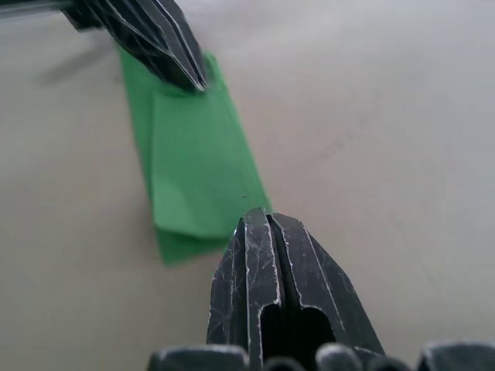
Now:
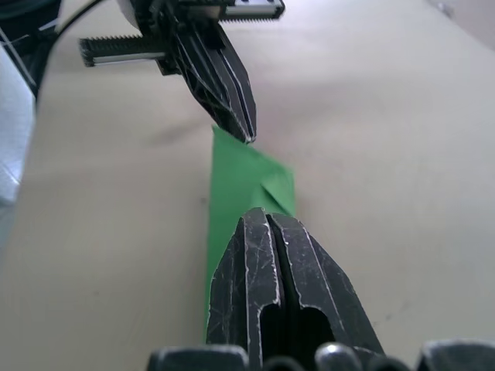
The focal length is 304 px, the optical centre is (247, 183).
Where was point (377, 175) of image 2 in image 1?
[311, 37]
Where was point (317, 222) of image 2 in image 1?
[260, 88]
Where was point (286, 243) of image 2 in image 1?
on the gripper
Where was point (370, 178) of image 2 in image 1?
[305, 41]
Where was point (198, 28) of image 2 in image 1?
out of view
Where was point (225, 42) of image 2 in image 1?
out of view
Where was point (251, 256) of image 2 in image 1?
on the gripper
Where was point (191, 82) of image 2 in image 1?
moved
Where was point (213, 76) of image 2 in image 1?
moved
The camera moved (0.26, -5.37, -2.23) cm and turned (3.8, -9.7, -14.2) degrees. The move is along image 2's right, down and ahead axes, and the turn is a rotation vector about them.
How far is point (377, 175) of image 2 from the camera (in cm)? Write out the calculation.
Match in image 1: (311, 37)
Lens distortion: small
Corrected for the turn = (311, 37) rotated by (-3.8, 9.7, 14.2) degrees = (398, 80)
Disparity in y = 80 - 175 = -95 px
Pixels from centre = 80 - 183 = -103 px
Depth = (focal length × move down - pixels from centre × move ahead) / disparity = (304 × (-5.37) - (-103) × (-2.23)) / (-95) = (-1632.48 - 229.69) / (-95) = -1862.17 / (-95) = 19.6 cm
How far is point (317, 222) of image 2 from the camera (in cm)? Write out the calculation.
Match in image 1: (260, 88)
Lens distortion: small
Corrected for the turn = (260, 88) rotated by (-3.8, 9.7, 14.2) degrees = (332, 120)
Disparity in y = 120 - 222 = -102 px
Pixels from centre = 120 - 183 = -63 px
Depth = (focal length × move down - pixels from centre × move ahead) / disparity = (304 × (-5.37) - (-63) × (-2.23)) / (-102) = (-1632.48 - 140.49) / (-102) = -1772.97 / (-102) = 17.4 cm
